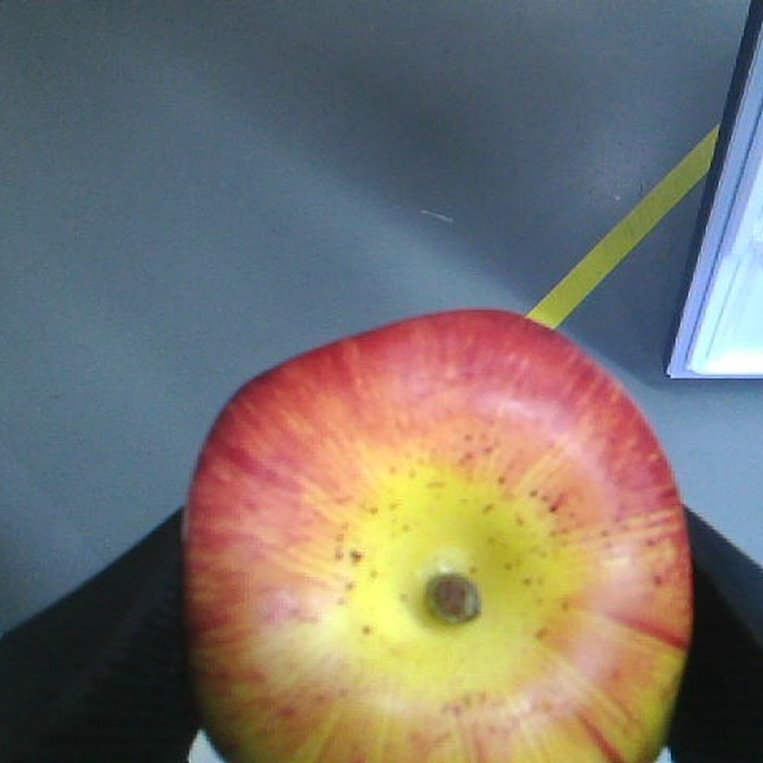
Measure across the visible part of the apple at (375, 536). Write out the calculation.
True size ≈ 6.3 cm
Opposite edges: (185, 536), (687, 536)
Apparent size = 687 - 185 = 502 px
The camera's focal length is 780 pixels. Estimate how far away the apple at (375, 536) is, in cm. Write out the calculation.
Distance from the camera = focal length · true size / apparent size = 780 · 6.3 / 502 = 9.8 cm
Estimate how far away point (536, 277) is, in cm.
139.7
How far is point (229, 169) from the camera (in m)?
1.649
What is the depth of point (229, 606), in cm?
9.3
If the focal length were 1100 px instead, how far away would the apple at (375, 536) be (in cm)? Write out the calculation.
Distance from the camera = focal length · true size / apparent size = 1100 · 6.3 / 502 = 13.8 cm
